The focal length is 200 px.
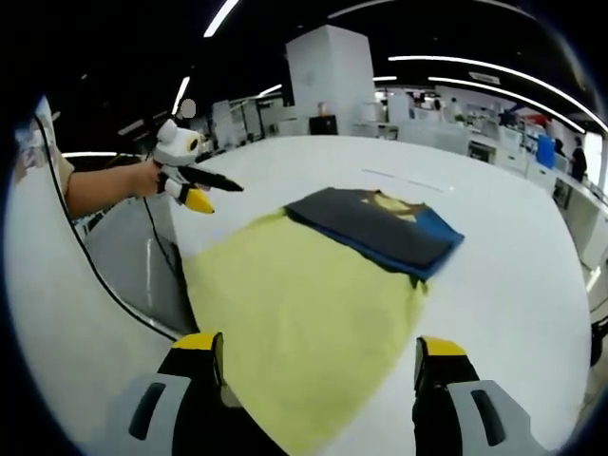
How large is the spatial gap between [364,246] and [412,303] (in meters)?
0.119

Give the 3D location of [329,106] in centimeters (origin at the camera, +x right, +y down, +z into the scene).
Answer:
(24.9, -208.6, 259.9)

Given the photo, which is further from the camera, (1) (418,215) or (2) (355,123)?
(2) (355,123)

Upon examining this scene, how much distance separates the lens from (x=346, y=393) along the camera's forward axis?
0.141m

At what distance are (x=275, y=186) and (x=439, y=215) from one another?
452 millimetres

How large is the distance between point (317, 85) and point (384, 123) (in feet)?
4.235

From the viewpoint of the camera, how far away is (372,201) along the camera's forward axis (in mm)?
407

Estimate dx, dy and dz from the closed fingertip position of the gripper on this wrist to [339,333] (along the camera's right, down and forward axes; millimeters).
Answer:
(16, 41, 67)

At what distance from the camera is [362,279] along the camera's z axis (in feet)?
0.819

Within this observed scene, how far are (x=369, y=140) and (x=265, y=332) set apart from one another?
1162mm

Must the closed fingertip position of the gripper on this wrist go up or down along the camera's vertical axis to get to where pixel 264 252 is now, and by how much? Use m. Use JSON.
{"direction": "up", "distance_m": 0.039}

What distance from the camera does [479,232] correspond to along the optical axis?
28.3 centimetres

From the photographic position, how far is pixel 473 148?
2.532m

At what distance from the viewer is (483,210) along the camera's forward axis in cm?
33.3

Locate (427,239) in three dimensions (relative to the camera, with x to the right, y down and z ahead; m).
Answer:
(0.180, -0.003, 0.279)

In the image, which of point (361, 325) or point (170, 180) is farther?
point (170, 180)

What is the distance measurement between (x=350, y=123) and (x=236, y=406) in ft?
10.792

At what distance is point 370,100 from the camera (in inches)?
107.26

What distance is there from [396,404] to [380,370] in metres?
0.039

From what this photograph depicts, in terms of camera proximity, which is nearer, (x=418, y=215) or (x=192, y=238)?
(x=418, y=215)

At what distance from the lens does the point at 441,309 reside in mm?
193

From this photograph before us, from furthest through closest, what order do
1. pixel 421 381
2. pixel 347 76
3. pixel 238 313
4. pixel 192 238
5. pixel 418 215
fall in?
pixel 347 76
pixel 192 238
pixel 418 215
pixel 238 313
pixel 421 381

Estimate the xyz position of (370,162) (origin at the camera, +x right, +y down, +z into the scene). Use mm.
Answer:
(205, -284, 665)

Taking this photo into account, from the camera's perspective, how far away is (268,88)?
13.076ft

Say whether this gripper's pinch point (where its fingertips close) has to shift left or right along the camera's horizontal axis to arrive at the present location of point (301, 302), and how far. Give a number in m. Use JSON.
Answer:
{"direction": "left", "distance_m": 0.025}

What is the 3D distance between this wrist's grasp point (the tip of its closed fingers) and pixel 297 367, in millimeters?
84

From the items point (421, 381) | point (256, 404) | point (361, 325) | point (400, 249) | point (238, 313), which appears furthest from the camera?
point (400, 249)
